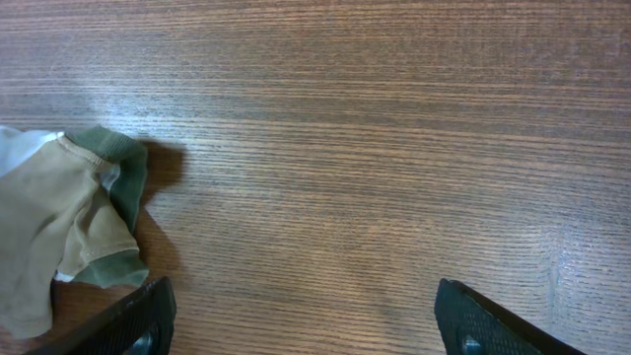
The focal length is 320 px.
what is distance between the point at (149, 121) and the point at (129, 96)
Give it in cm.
about 2.2 centimeters

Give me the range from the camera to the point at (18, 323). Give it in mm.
about 190 millimeters

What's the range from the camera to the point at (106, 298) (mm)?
about 189 millimeters

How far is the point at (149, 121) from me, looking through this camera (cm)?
about 19.2 centimeters

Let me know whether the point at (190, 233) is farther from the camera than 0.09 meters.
yes

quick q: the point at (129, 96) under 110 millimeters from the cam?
no

